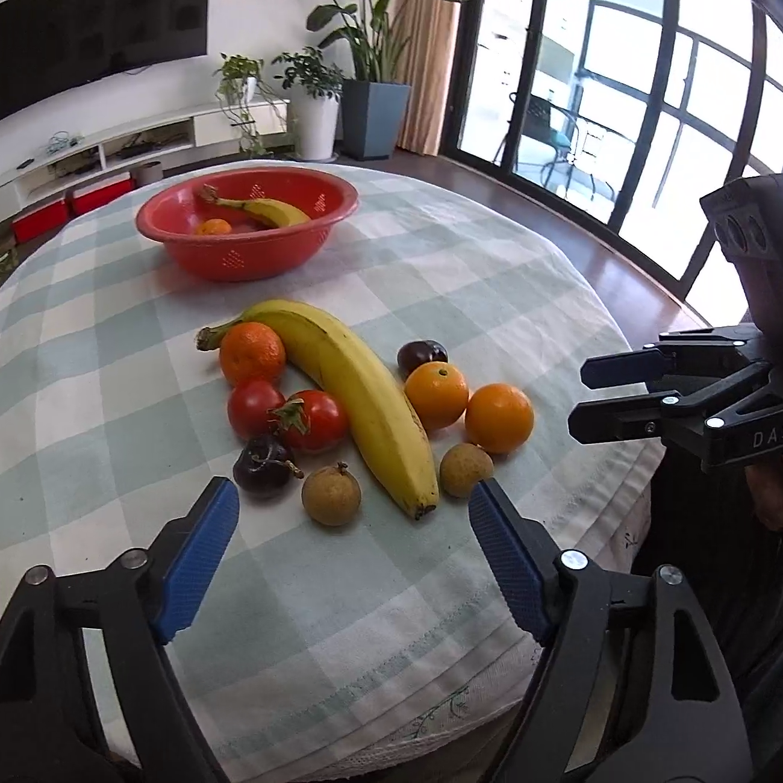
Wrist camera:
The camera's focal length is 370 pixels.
**Question:** Would a person facing the camera need to reach to their left to get the tangerine at (252, 349)?
**Answer:** no

**Question:** Suppose the photo fades out column by column, beginning on the right. Is the tangerine at (252, 349) gone before the middle of the picture?
**Answer:** no

